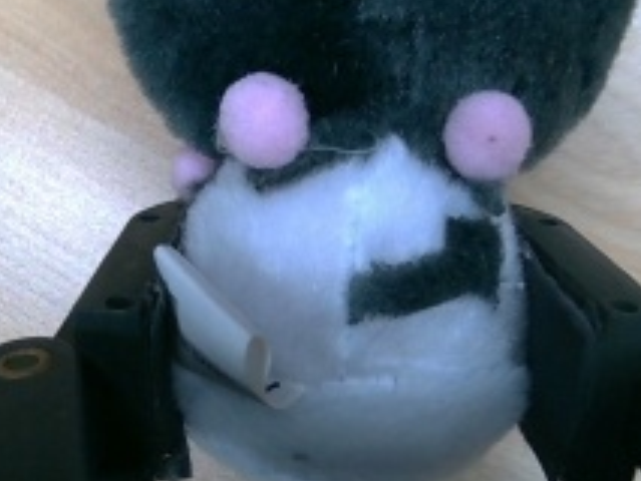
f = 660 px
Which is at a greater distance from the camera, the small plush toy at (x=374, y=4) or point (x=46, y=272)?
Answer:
point (x=46, y=272)
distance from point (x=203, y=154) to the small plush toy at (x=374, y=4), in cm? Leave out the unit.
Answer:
2.9
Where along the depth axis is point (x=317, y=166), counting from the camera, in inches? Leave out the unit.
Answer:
2.9
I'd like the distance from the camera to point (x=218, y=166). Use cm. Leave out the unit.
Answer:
8.4
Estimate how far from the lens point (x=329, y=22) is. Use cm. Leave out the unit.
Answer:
6.8
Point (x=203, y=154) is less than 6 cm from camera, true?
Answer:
no
